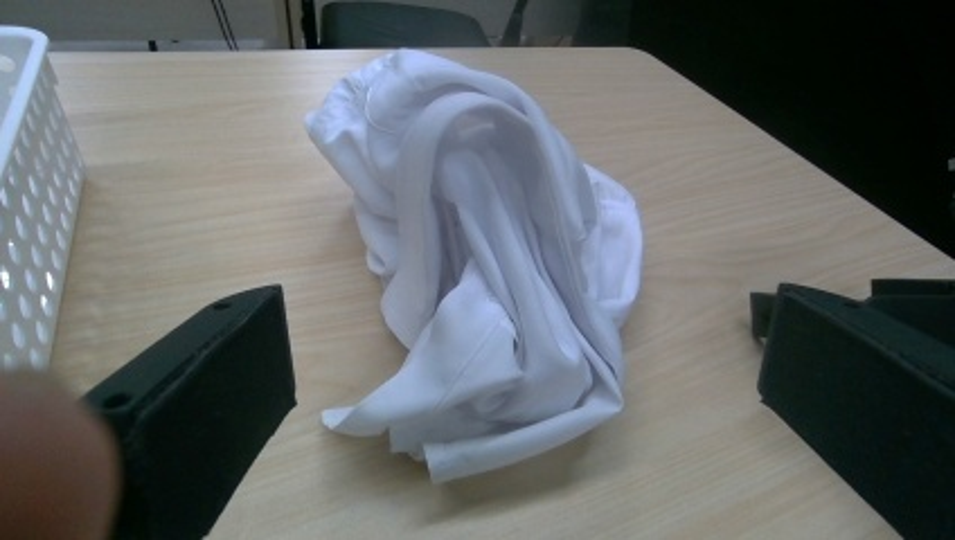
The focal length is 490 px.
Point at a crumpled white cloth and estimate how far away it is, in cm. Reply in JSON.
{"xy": [496, 259], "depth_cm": 17.7}
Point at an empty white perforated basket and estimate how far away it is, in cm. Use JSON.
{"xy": [34, 203], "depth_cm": 19.4}
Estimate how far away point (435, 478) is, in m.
0.167
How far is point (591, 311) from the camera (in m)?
0.184
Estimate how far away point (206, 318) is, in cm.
7.7
